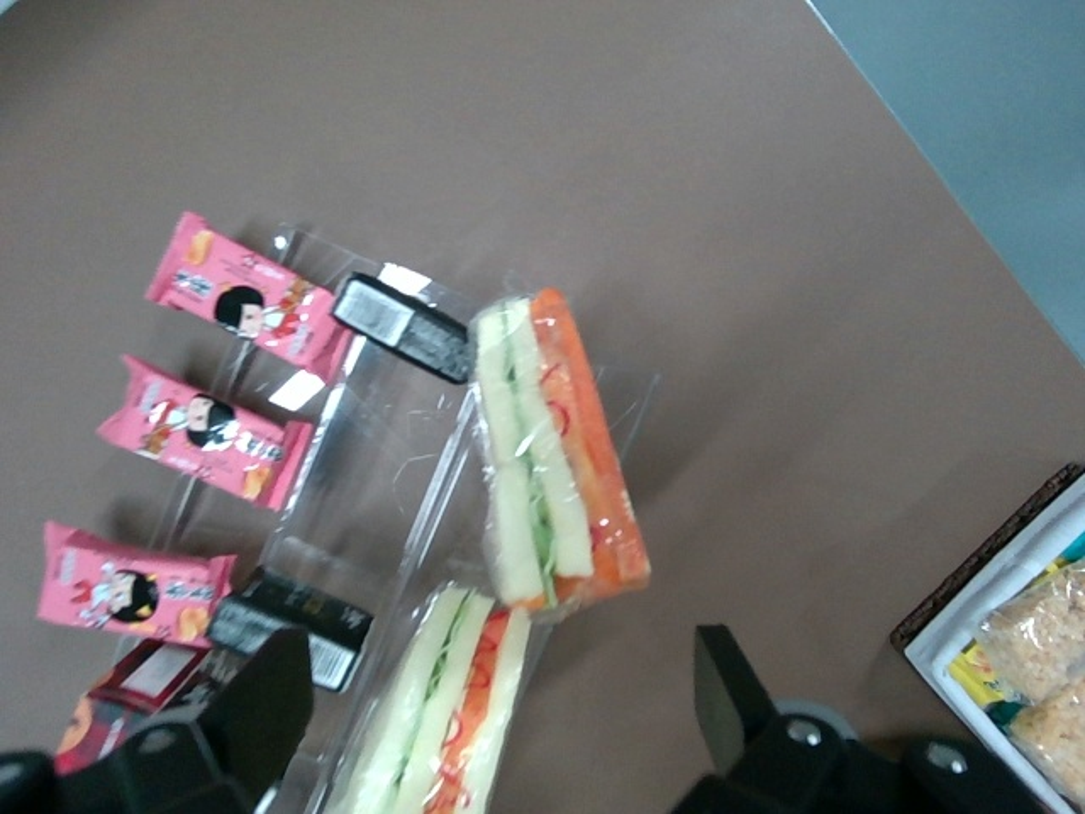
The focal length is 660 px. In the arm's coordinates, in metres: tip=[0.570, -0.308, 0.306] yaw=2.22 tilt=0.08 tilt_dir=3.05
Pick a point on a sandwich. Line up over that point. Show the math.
Sandwich: pixel (434, 730)
Going straight down, the gripper lands at: (511, 551)
Error right in the picture ~ -0.034 m
Error up in the picture ~ -0.090 m
Picture right, in the arm's axes = (cos(yaw), sin(yaw)) = (cos(2.22), sin(2.22)) = (-0.605, 0.797)
Picture up, in the arm's axes = (-sin(yaw), cos(yaw)) = (-0.797, -0.605)
Move = error right * picture right + error up * picture up = -0.034 * (-0.605, 0.797) + (-0.090) * (-0.797, -0.605) = (0.092, 0.027) m
Target = tip + move = (0.570, -0.308) + (0.092, 0.027) = (0.662, -0.281) m
Distance to move = sqrt(0.092**2 + 0.027**2) = 0.096 m
Already lined up (within 0.02 m)? 0.096 >= 0.02, so no
